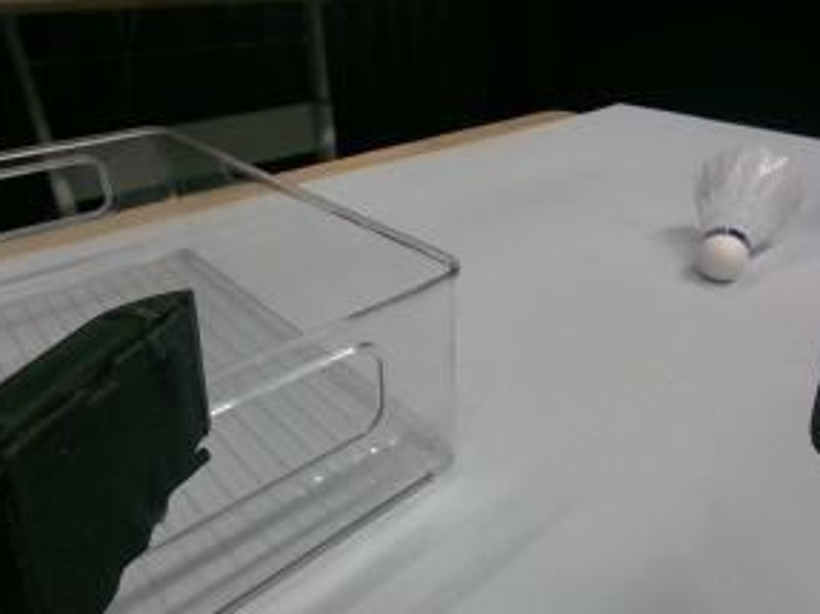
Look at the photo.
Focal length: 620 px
What's the white plastic shuttlecock's width? Looks like 71mm.
